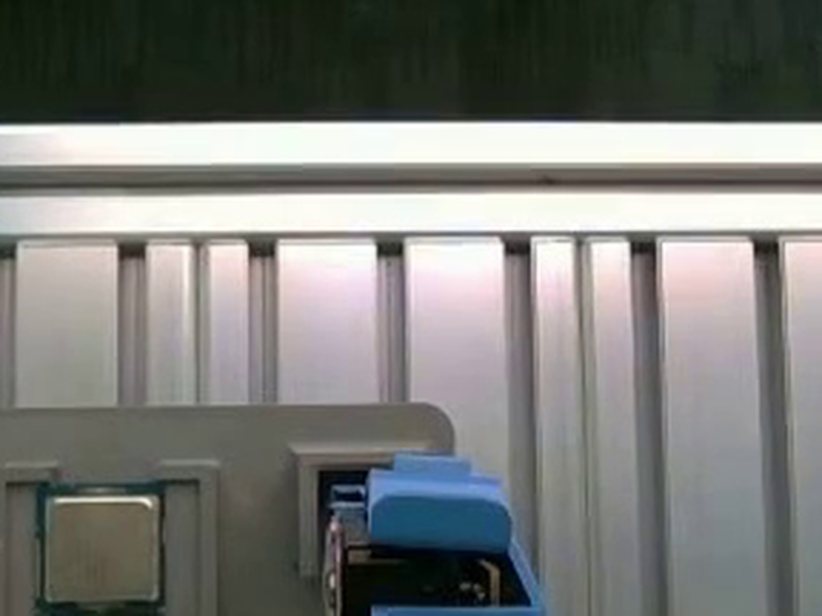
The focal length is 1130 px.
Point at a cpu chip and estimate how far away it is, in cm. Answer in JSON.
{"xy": [101, 548], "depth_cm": 31.8}
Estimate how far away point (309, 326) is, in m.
0.346
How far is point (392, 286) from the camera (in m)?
0.352
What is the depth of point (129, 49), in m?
1.182
